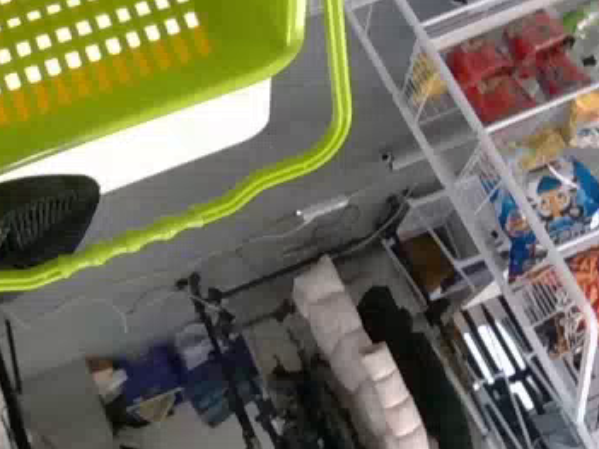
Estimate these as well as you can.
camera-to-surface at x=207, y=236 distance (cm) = 299
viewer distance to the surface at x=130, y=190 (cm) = 240
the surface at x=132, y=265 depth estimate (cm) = 292
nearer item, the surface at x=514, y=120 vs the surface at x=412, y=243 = surface at x=514, y=120
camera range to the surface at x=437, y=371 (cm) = 324
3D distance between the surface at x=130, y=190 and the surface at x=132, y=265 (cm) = 61
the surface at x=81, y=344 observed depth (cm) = 350
